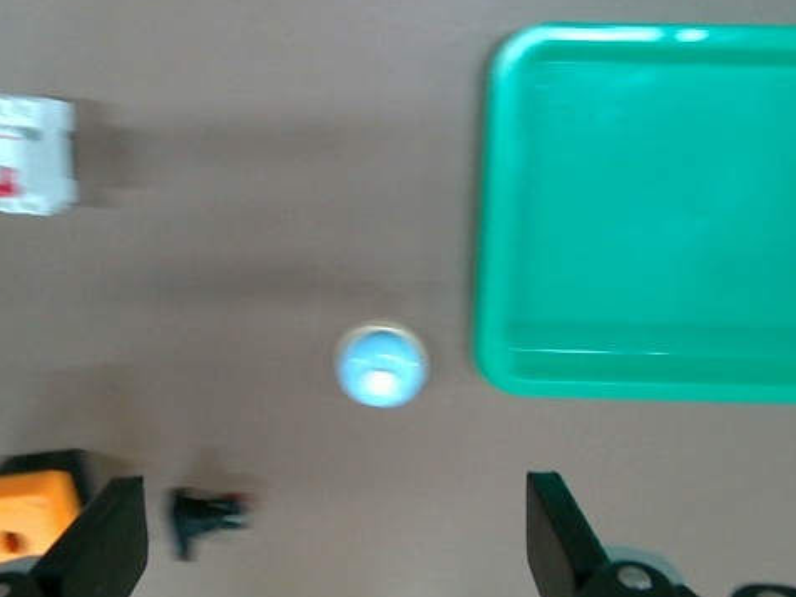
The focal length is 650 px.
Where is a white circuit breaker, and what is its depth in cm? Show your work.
Location: (15, 156)
Edge pixels: (16, 96), (16, 213)
Size in pixels = 213 - 96 = 117 px
Actual size ≈ 7.8 cm
Distance = focal length * actual size / size in pixels = 650 * 7.8 / 117 = 43.3 cm
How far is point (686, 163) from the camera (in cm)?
45.8
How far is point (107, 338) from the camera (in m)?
0.52
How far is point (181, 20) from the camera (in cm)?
44.7
